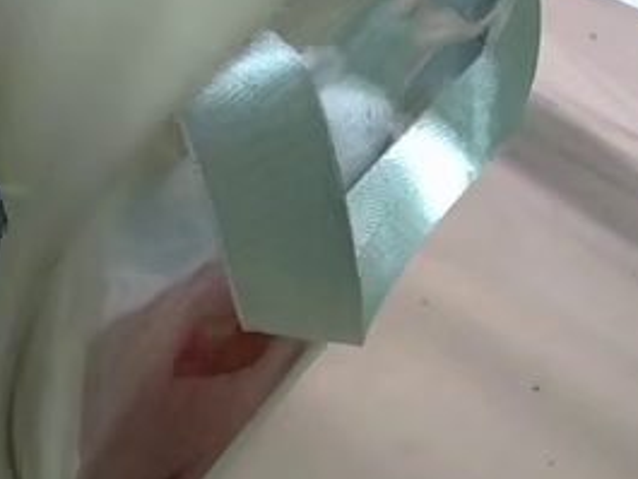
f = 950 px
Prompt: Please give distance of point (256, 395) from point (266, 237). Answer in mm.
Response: 91 mm

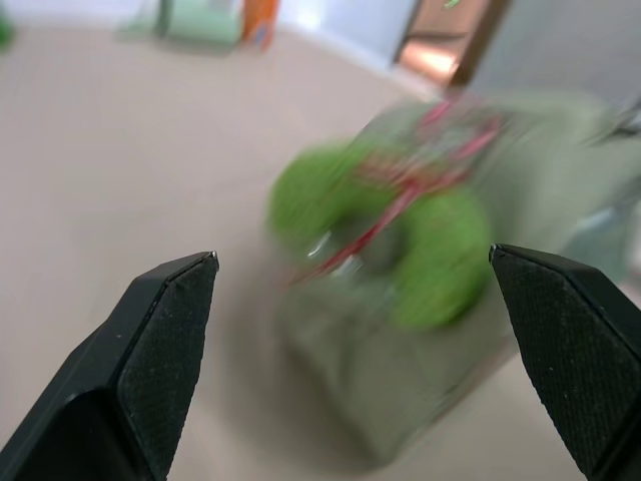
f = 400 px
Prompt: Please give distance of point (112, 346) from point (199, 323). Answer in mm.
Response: 28 mm

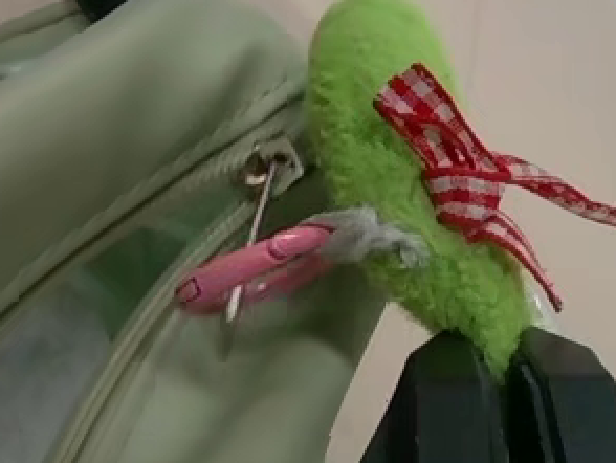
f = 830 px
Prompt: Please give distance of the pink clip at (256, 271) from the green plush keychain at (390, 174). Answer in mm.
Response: 21 mm

